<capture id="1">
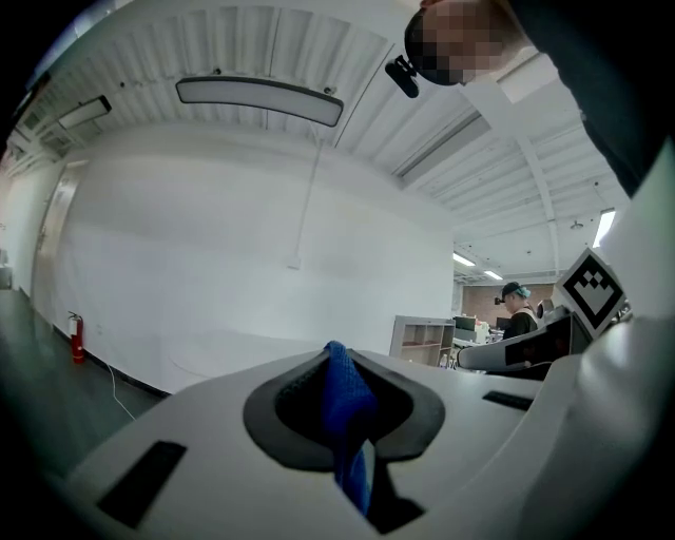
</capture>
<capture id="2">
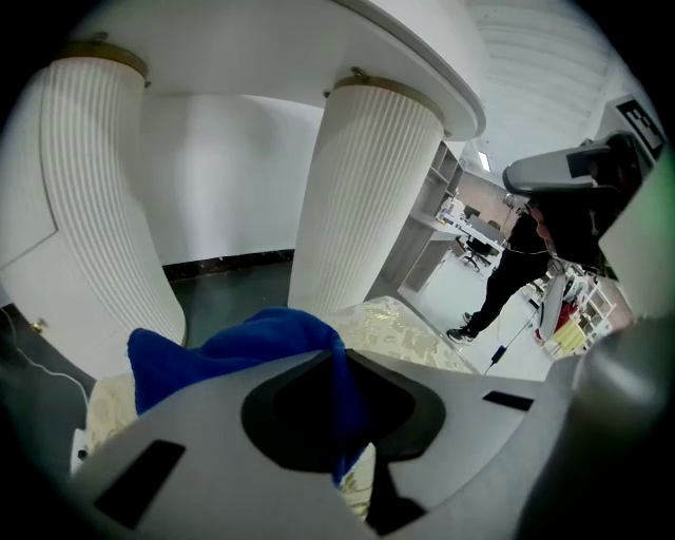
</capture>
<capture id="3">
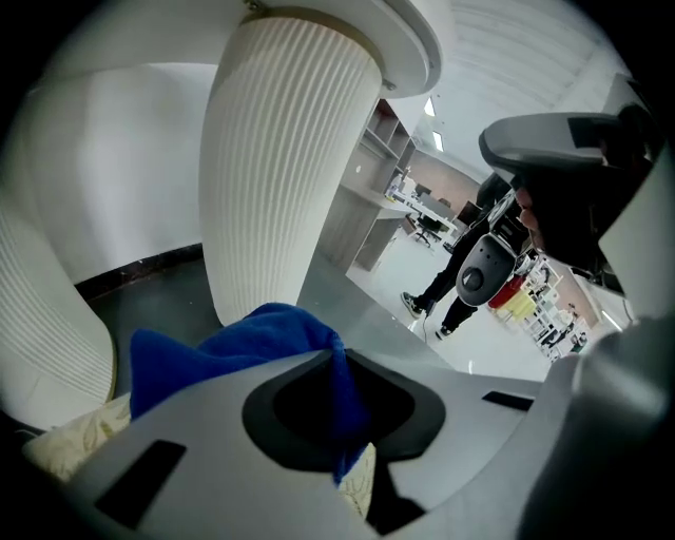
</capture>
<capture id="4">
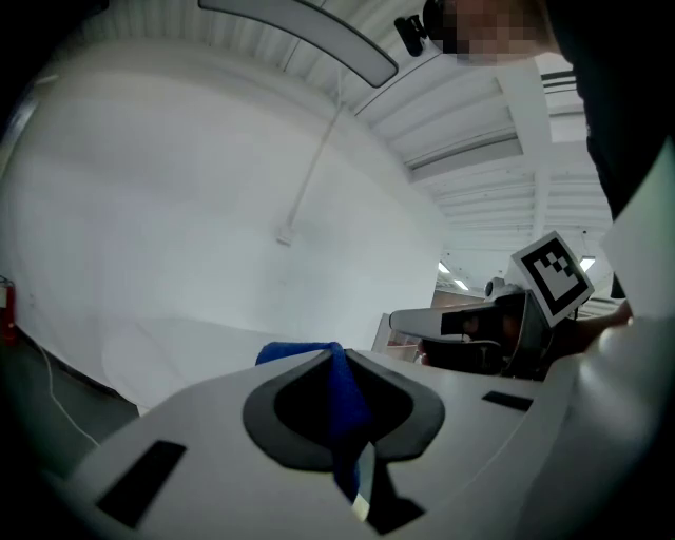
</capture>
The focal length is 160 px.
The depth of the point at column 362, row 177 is 1.18 metres.
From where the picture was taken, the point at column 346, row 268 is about 1.15 metres away.
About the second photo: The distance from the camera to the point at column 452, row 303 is 1.67 metres.
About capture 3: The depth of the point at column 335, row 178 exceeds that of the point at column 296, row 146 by 0.09 metres.
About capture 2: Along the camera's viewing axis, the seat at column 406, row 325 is 0.16 metres out.
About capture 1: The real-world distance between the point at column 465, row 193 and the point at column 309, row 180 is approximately 1.96 metres.
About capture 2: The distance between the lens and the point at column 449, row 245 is 1.22 metres.
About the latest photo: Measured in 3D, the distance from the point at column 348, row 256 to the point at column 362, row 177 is 0.67 metres.
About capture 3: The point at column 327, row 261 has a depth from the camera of 0.97 metres.
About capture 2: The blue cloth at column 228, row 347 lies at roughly 0.10 metres from the camera.
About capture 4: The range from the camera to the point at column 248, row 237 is 0.79 metres.
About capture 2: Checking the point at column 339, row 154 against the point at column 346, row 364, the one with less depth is the point at column 346, row 364.
